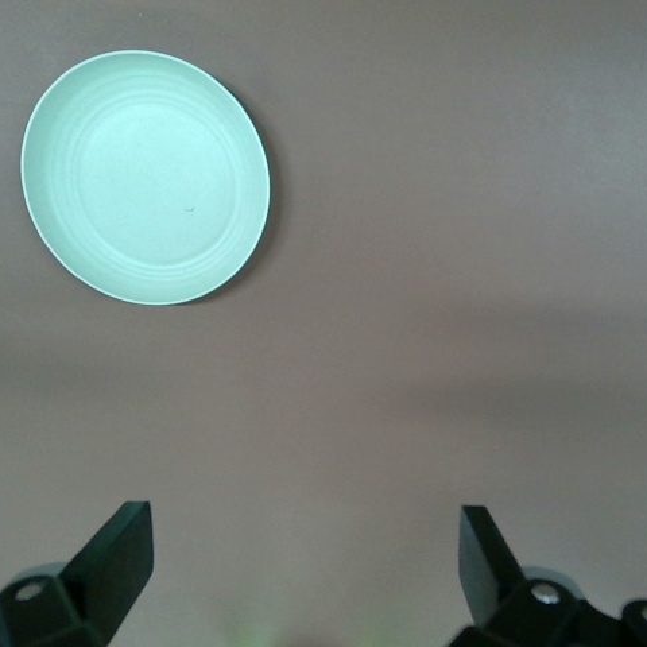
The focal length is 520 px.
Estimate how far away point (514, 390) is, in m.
0.56
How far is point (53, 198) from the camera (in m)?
0.49
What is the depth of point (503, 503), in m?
0.60
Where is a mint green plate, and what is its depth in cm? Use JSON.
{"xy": [146, 181], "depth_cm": 49.6}
